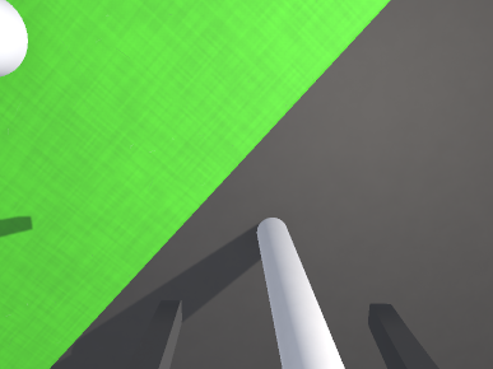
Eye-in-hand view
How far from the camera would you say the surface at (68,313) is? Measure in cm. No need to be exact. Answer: 39 cm.
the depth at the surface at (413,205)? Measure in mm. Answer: 1193 mm.
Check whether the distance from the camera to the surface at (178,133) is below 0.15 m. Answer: No.
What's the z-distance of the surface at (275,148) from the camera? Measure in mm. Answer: 1137 mm.
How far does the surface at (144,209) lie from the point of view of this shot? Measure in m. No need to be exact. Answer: 0.37 m.
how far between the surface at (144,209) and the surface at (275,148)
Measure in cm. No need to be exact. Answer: 80 cm.
